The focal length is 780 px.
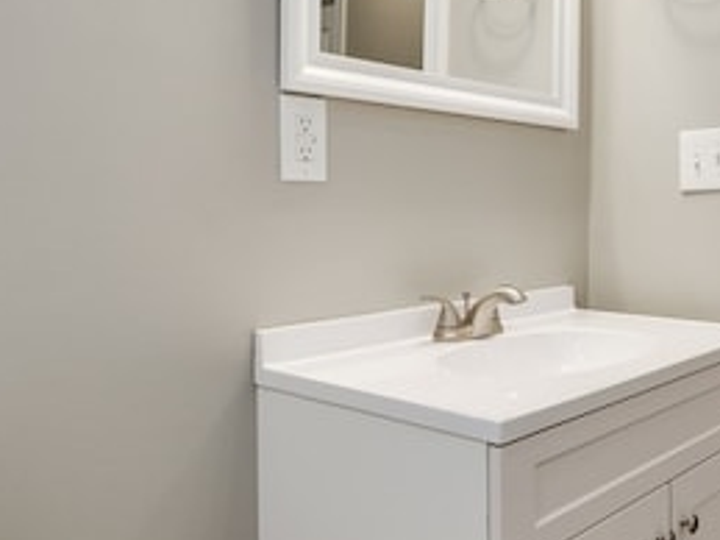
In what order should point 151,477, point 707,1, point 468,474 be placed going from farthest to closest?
point 707,1 → point 151,477 → point 468,474

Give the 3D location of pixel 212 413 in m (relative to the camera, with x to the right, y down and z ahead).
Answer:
(-0.20, 0.20, 1.20)

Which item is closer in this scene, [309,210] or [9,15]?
[9,15]

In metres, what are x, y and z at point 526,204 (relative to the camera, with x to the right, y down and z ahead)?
(0.35, -0.14, 1.61)

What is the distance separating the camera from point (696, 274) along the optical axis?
1548 millimetres

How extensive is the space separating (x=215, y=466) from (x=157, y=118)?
1.63ft

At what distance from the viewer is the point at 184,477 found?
1.19m

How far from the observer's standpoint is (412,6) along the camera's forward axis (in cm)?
137

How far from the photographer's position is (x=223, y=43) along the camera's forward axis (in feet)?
3.83

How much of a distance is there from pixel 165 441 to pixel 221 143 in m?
0.41

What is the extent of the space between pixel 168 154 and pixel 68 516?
470mm

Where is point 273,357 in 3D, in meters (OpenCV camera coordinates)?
(-0.12, 0.12, 1.23)

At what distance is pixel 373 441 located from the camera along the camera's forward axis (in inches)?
40.6

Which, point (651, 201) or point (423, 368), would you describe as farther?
point (651, 201)

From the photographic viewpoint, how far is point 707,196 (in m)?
1.51

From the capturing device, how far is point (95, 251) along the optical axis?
3.56 ft

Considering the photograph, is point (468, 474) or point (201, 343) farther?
point (201, 343)

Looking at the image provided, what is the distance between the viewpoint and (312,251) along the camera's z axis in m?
1.28

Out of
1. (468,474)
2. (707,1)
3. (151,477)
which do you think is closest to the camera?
(468,474)

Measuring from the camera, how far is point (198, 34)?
1146 mm

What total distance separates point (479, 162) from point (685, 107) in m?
0.47

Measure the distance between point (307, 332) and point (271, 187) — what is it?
23cm

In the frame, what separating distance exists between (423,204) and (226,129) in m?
0.40
